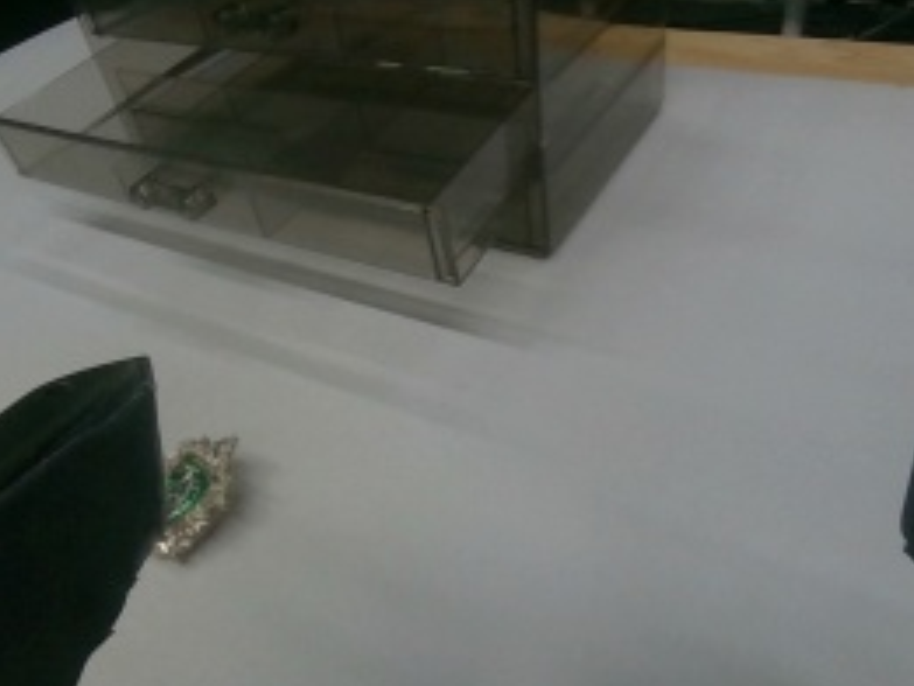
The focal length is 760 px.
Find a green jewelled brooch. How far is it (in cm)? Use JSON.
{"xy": [201, 467], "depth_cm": 22.3}
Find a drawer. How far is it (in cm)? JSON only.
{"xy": [348, 162], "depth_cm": 31.8}
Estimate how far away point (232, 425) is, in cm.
25.5
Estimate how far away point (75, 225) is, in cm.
36.8
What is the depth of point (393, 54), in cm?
27.2
